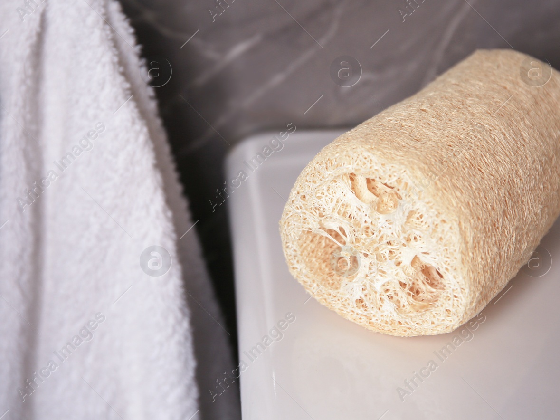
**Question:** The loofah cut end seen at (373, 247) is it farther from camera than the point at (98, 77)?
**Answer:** no

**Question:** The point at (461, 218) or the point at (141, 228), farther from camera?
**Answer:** the point at (141, 228)

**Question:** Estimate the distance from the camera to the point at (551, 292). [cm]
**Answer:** 26.1 cm

